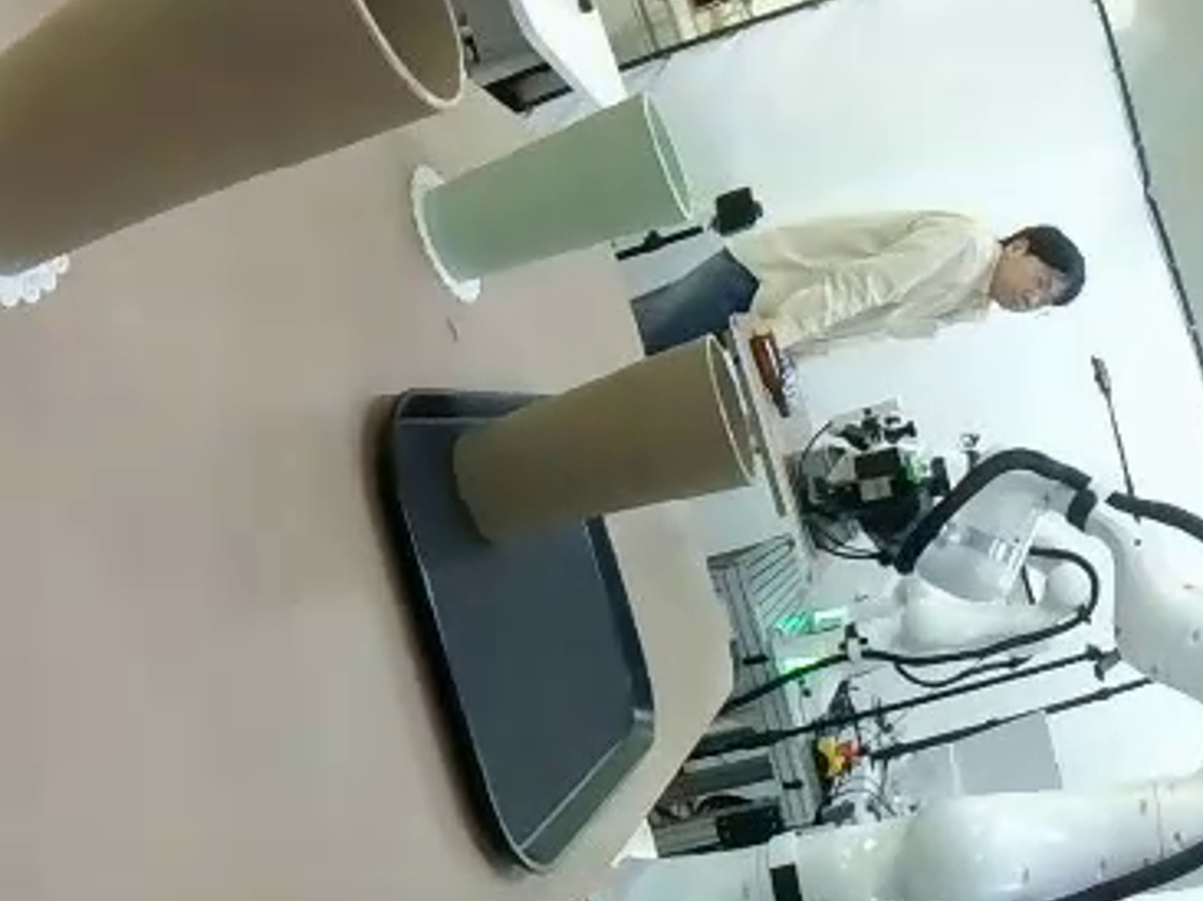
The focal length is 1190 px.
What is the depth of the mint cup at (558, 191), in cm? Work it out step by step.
Actual span ≈ 7.5 cm
Opposite edges: (546, 137), (573, 253)
Span in the image = √((573 − 546)² + (253 − 137)²) = 119 px
Depth = focal length × actual span ÷ span in the image = 1190 × 7.5 ÷ 119 = 75.0 cm
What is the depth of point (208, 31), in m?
0.269
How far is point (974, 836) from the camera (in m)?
0.977
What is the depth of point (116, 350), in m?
0.396
